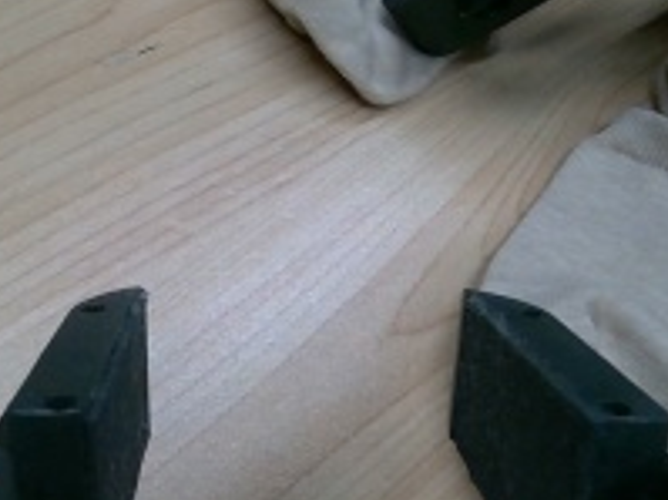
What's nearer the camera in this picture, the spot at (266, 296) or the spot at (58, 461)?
The spot at (58, 461).
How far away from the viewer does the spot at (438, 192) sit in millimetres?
188 mm.
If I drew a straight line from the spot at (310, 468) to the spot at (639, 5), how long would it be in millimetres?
190 mm.
